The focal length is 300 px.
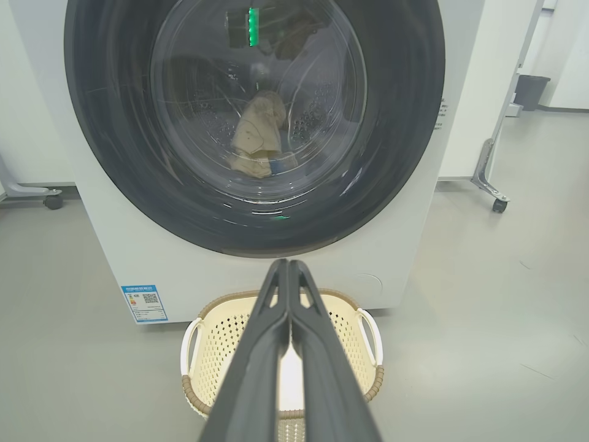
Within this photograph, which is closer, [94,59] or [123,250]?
[94,59]

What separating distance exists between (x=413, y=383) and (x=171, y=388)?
44.9cm

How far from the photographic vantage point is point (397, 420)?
499 millimetres

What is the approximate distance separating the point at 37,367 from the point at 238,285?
0.35 m

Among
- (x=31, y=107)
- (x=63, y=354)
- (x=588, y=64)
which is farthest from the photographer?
(x=588, y=64)

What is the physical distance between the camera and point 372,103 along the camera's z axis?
42.6 cm

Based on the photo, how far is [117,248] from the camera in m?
0.50

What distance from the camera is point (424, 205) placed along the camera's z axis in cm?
49.5

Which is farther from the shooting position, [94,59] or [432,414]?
[432,414]

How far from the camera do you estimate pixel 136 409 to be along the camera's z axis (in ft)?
1.40

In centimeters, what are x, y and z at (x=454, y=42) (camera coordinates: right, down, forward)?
(19.9, -22.1, 37.8)

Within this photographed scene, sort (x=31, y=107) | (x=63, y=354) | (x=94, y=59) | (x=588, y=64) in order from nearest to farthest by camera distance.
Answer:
(x=94, y=59) < (x=63, y=354) < (x=31, y=107) < (x=588, y=64)

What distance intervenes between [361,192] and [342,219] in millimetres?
50

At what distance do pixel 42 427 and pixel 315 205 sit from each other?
1.653 feet

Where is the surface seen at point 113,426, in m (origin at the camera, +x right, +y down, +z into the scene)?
(-0.263, 0.298, 0.400)

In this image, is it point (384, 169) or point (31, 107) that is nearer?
point (384, 169)

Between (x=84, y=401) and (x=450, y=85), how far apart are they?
27.21 inches

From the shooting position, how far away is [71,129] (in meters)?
0.40

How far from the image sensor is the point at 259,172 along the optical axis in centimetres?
50.4

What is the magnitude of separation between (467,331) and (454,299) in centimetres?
10.7

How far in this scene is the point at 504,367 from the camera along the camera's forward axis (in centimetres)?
64.3

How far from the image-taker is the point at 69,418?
1.283ft

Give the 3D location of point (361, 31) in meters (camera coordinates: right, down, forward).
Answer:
(0.083, -0.235, 0.379)
